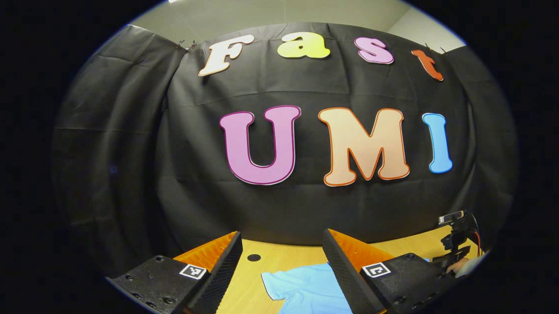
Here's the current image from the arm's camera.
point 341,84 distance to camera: 0.510 meters
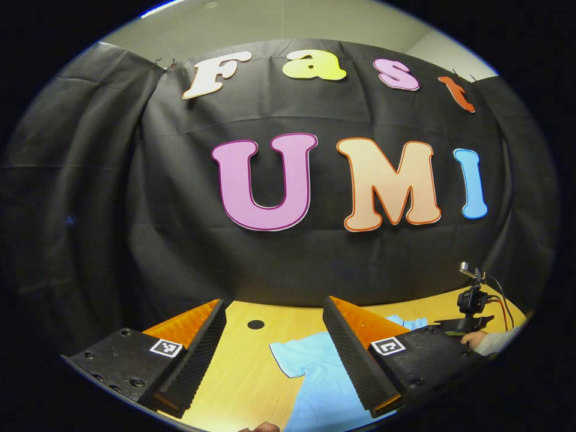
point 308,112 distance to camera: 0.509 meters
